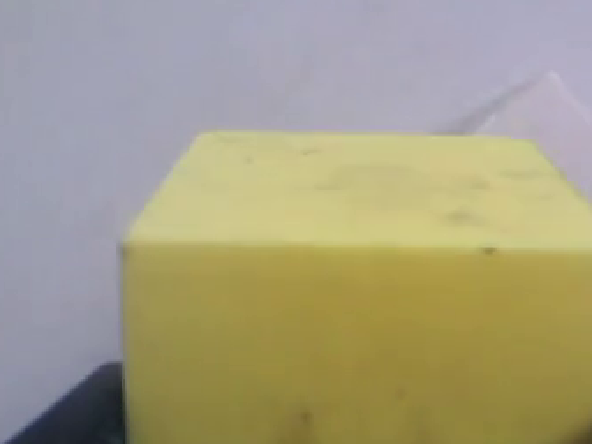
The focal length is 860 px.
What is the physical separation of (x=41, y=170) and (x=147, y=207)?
0.700 feet

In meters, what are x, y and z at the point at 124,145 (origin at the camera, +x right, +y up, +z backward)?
(-0.059, 0.027, -0.306)

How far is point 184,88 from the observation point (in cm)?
30.2

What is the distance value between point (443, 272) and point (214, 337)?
2.7 cm

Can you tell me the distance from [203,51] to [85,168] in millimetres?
58

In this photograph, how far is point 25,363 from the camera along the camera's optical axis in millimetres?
316

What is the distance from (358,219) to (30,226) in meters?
0.230

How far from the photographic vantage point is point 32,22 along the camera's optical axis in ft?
1.002

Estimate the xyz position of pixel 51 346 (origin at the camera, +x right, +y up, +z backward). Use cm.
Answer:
(-8.5, -4.3, -31.4)

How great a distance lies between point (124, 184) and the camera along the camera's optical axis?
30.7cm

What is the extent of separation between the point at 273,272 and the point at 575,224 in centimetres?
3.8

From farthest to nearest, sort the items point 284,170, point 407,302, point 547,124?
1. point 547,124
2. point 284,170
3. point 407,302

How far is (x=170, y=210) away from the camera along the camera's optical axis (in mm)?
107

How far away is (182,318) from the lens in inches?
3.86

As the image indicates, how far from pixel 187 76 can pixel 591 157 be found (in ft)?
0.480

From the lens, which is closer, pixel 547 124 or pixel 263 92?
pixel 547 124

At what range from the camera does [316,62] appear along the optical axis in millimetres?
297

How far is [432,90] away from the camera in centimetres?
29.4

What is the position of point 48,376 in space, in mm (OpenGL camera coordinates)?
(-86, -54, -315)

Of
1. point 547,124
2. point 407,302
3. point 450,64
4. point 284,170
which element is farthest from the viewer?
point 450,64

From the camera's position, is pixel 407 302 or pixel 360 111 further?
pixel 360 111

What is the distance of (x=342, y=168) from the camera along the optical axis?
12.9cm

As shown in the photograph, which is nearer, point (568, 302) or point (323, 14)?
point (568, 302)
